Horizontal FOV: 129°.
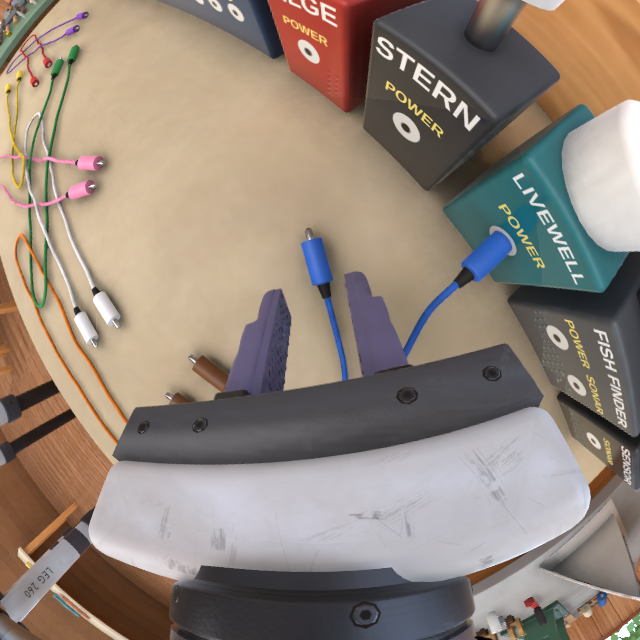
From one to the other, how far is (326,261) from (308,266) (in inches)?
0.48

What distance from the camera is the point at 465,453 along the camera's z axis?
43mm

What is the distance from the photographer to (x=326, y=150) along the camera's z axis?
183 millimetres

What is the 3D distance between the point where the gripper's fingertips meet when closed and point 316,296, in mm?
48

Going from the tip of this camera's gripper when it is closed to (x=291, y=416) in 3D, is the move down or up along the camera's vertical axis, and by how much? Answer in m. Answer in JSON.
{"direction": "down", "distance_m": 0.034}

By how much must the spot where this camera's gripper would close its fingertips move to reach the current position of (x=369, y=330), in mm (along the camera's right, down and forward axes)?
(19, 16, -52)

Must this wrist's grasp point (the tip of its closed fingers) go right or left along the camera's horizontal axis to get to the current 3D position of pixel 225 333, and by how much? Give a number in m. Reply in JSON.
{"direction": "left", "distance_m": 0.071}

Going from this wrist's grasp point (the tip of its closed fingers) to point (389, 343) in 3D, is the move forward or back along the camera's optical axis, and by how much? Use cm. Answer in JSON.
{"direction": "back", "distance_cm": 6.0}

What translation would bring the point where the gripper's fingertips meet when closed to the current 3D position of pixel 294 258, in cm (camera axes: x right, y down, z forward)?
(-1.6, -3.1, 4.5)

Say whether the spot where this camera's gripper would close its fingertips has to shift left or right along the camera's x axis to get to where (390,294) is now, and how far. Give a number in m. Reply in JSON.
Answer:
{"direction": "right", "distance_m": 0.051}

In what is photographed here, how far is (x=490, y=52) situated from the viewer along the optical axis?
0.067 metres

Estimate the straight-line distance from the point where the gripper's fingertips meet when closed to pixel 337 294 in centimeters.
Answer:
4.9

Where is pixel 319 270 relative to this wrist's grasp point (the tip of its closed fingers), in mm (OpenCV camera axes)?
(1, -19, 30)

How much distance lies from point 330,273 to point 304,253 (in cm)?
2.2

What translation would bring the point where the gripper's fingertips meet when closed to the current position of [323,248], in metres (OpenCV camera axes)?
(0.004, -0.035, 0.032)

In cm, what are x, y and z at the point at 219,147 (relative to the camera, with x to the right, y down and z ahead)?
(-8.0, -13.7, 18.8)

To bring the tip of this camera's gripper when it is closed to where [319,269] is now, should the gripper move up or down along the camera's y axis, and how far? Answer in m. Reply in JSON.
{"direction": "up", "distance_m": 0.020}

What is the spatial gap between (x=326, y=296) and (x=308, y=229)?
0.047 meters

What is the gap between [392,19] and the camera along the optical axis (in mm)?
68

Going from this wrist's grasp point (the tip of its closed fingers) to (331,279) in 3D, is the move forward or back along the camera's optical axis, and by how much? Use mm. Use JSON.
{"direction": "forward", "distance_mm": 34}
